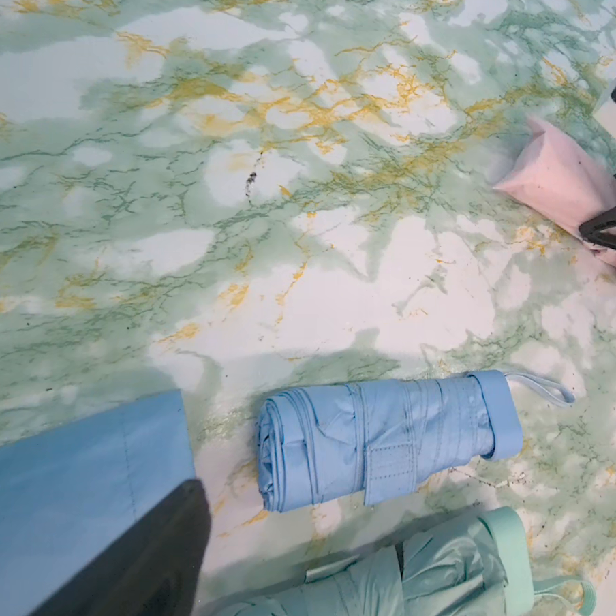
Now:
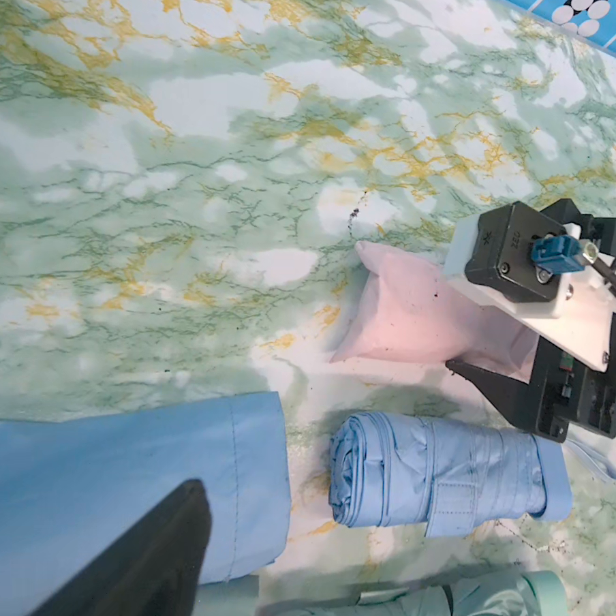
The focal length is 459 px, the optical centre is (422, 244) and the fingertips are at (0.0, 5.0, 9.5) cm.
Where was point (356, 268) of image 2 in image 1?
[261, 238]
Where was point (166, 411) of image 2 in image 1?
[49, 435]
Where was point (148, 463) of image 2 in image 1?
[24, 496]
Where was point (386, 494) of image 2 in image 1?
[313, 472]
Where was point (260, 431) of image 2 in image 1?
[158, 437]
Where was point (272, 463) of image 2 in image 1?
[175, 468]
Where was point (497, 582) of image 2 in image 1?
[450, 530]
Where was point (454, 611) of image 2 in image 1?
[404, 570]
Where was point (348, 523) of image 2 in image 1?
[277, 509]
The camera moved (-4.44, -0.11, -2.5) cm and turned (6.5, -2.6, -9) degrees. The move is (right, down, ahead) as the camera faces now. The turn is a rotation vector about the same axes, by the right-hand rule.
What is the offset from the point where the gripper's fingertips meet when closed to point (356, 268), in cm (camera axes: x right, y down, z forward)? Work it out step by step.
In image 1: (261, 238)
Lens distortion: small
Without the rotation = (261, 238) rotated by (-6.5, 2.6, 9) degrees = (283, 266)
Parallax in x = 283 - 356 = -73 px
Pixels from centre = 283 - 422 = -139 px
Depth = (focal length · move right - pixels from centre · move ahead) / parallax = (459 · (-4.44) - (-139) · (-2.5)) / (-73) = (-2037.96 - 347.5) / (-73) = -2385.46 / (-73) = 32.7 cm
Right of the camera = (x - centre x) · depth / focal length = (356 - 422) · 32.7 / 459 = -4.7 cm
Down from the camera = (y - centre y) · depth / focal length = (268 - 244) · 32.7 / 459 = 1.7 cm
Offset = (right, down, depth) - fingertips = (-4.7, 1.7, 32.7) - (0.0, 5.0, 9.5) = (-4.7, -3.3, 23.2) cm
Would closing now pinch that exact spot? no
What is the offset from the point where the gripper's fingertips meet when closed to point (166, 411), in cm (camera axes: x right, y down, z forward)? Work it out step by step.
In image 1: (49, 435)
Lens distortion: small
Without the rotation = (49, 435) rotated by (-6.5, 2.6, 9) degrees = (37, 429)
Parallax in x = 37 - 166 = -129 px
Pixels from centre = 37 - 422 = -385 px
Depth = (focal length · move right - pixels from centre · move ahead) / parallax = (459 · (-4.44) - (-385) · (-2.5)) / (-129) = (-2037.96 - 962.5) / (-129) = -3000.46 / (-129) = 23.3 cm
Right of the camera ≈ -13.1 cm
Down from the camera ≈ 8.0 cm
Offset = (right, down, depth) - fingertips = (-13.1, 8.0, 23.3) - (0.0, 5.0, 9.5) = (-13.1, 3.0, 13.8) cm
Would closing now pinch that exact spot? no
